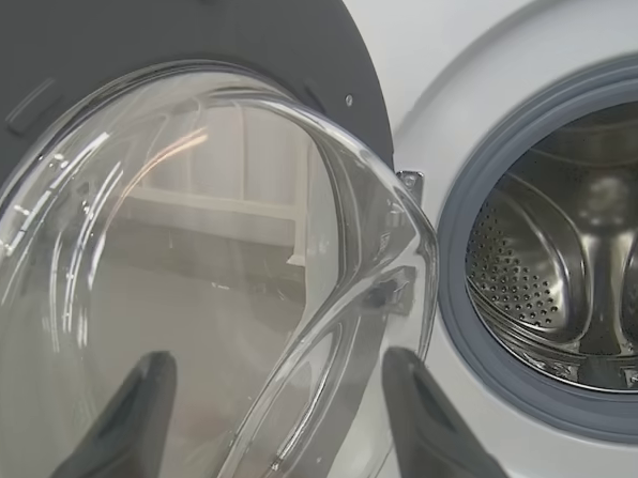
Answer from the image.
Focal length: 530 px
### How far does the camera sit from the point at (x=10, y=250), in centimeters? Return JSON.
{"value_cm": 18.2}

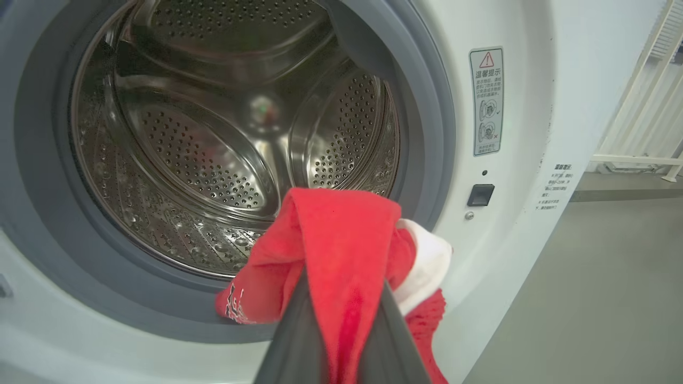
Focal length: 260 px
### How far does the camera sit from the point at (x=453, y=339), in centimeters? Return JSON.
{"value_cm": 31.1}

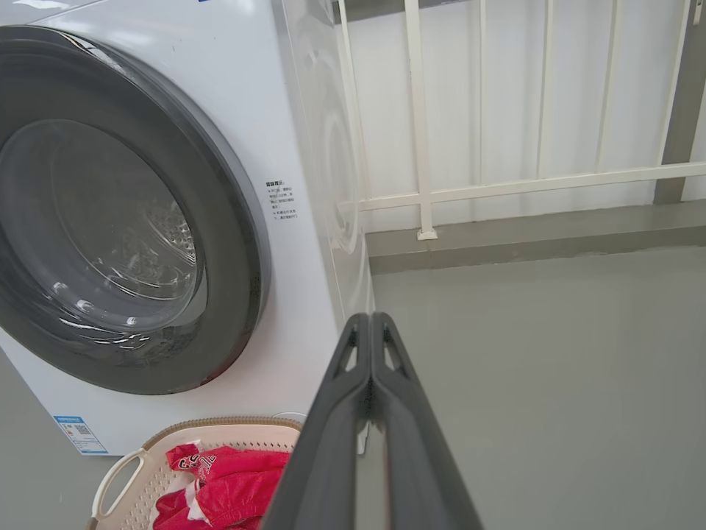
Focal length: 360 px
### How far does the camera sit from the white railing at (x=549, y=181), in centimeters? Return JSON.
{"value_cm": 116.9}

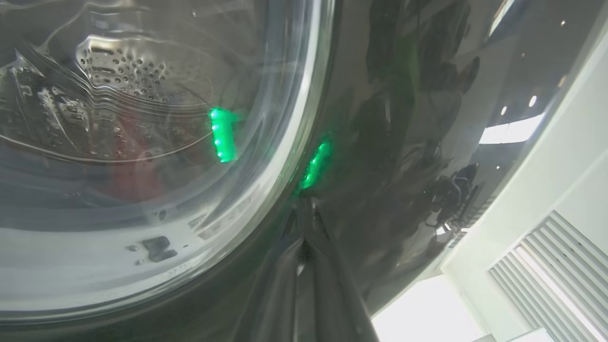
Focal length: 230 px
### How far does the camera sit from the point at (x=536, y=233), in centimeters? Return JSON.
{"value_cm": 164.0}

